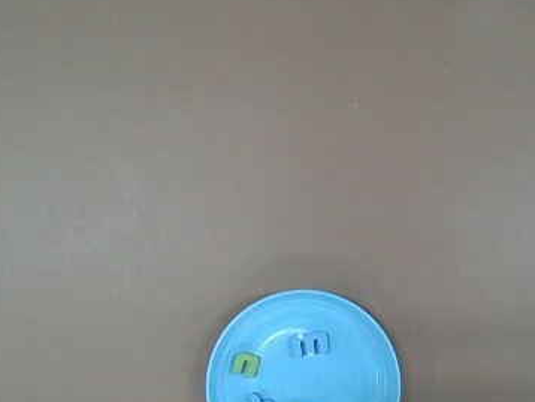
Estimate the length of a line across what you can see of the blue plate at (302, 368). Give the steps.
True size ≈ 19.9 cm
Edge pixels: (206, 387), (399, 387)
Size in pixels = 399 − 206 = 193 px
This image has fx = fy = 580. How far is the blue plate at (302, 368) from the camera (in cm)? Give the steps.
Depth = focal length × true size / size in pixels = 580 × 19.9 / 193 = 59.8 cm
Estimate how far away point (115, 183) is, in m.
0.620
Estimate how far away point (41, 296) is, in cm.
61.4
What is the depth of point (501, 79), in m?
0.638
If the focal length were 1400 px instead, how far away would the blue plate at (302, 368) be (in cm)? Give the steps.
Depth = focal length × true size / size in pixels = 1400 × 19.9 / 193 = 144.4 cm
